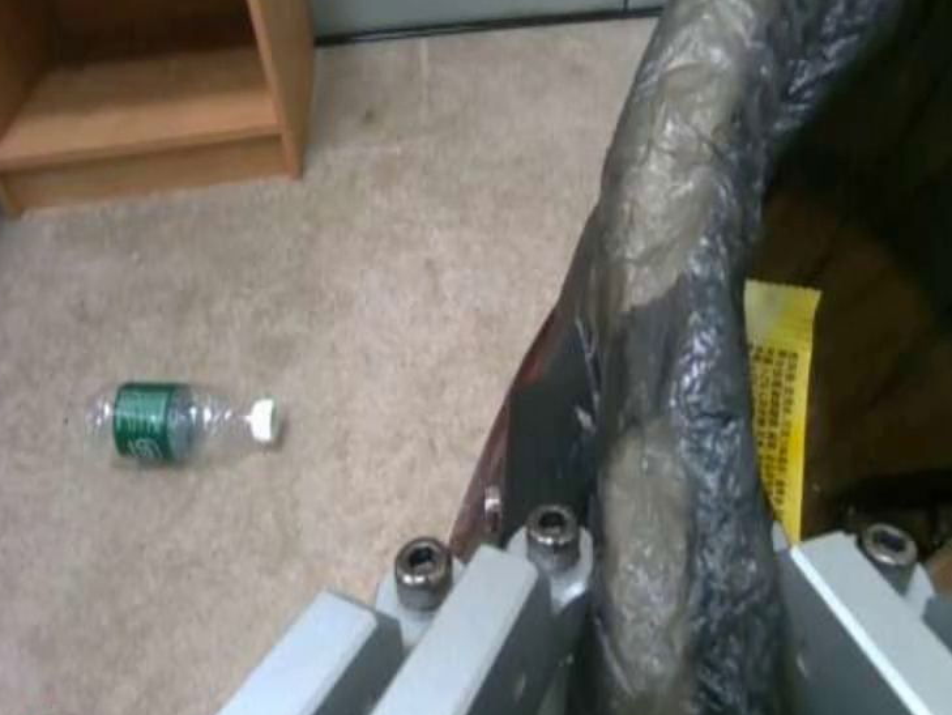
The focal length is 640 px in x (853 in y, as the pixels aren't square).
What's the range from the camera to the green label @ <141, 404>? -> Roughly 23.6 in.
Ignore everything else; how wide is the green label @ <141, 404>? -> Approximately 2.1 in.
